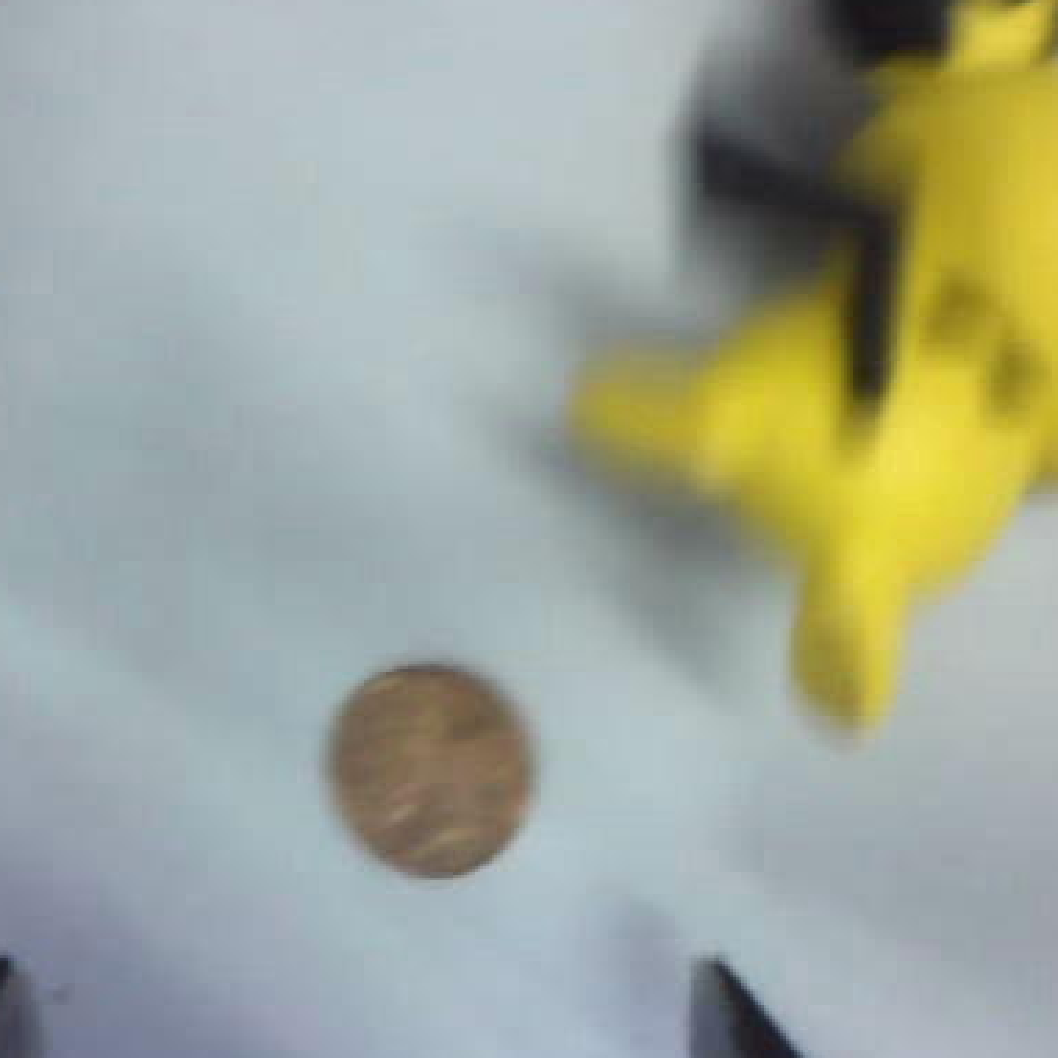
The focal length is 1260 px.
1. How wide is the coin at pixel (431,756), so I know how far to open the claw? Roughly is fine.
2 cm
